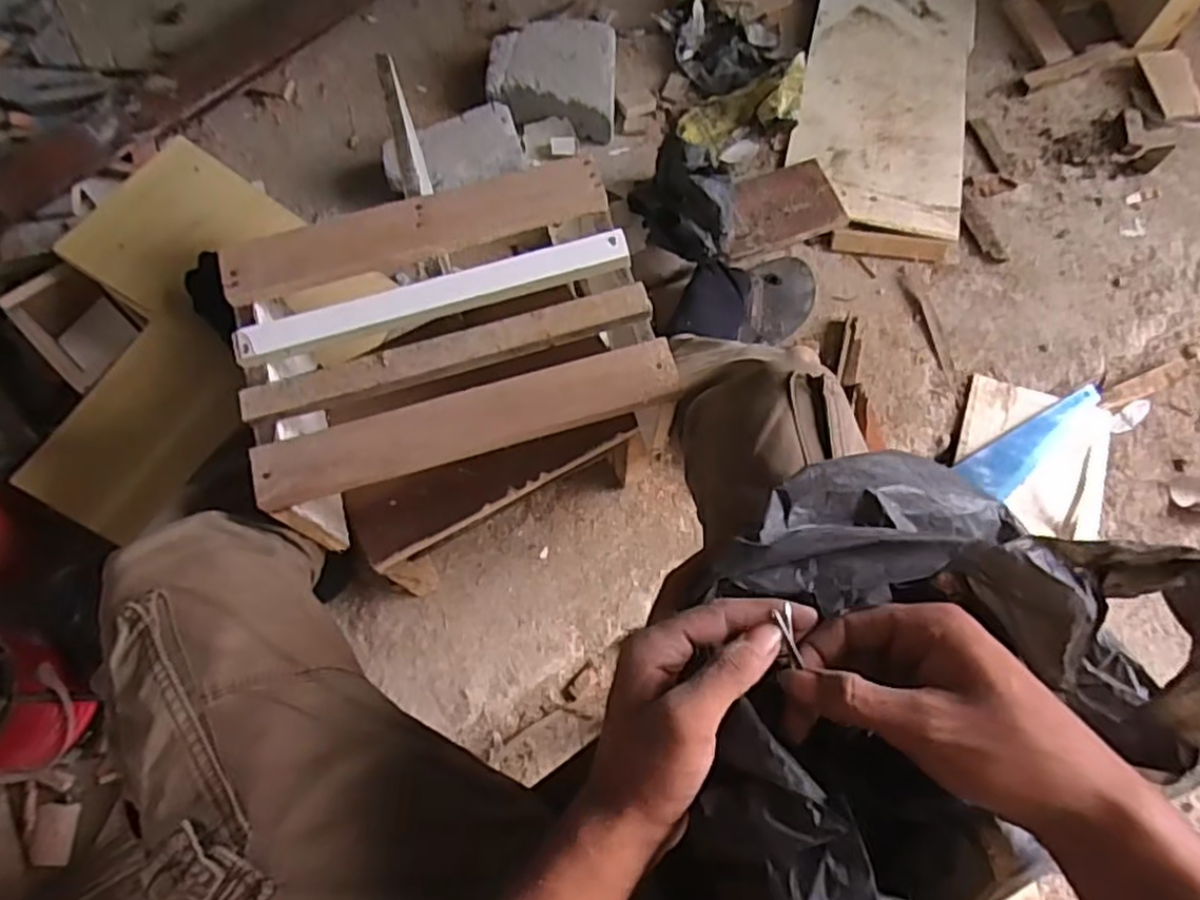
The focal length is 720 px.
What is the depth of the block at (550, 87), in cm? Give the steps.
Edge pixels: (485, 81), (614, 81)
Real size ≈ 20.4 cm
Size in the image = 614 − 485 = 129 px
Distance = focal length × real size / size in the image = 720 × 20.4 / 129 = 113.9 cm
